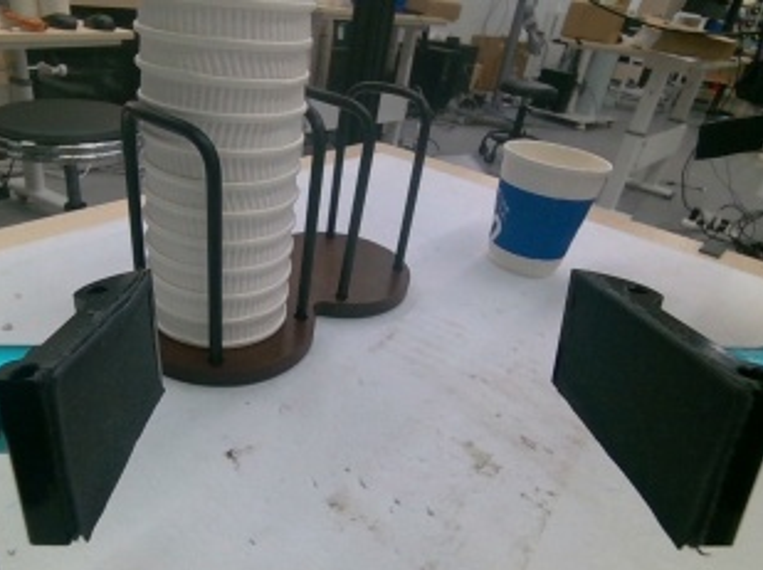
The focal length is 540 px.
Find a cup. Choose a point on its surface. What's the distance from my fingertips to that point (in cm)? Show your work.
Where the fingertips would meet: pixel (357, 331), depth ≈ 11.4 cm
Cup: pixel (551, 176), depth ≈ 38.5 cm
Ahead = object depth - fingertip depth = 38.5 - 11.4 = 27.1 cm
Right of the fingertips ≈ 16.3 cm
Down from the fingertips ≈ -9.4 cm
Total distance = √(ahead² + right² + down²) = √(27.1² + 16.3² + (-9.4)²) = 33.0 cm
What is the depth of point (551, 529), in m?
0.222
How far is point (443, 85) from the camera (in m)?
4.315
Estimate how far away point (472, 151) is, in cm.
340.5
